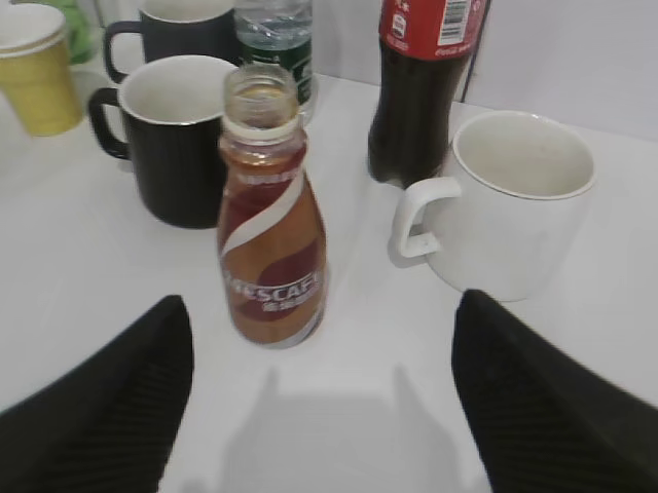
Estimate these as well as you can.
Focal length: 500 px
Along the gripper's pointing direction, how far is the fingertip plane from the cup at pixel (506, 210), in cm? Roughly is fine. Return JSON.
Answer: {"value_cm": 15}
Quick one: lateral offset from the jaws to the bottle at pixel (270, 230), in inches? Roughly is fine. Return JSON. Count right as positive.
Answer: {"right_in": -1}
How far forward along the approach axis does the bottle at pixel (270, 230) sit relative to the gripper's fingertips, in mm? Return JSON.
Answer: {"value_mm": 105}
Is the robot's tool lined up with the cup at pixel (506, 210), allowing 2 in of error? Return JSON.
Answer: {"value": false}
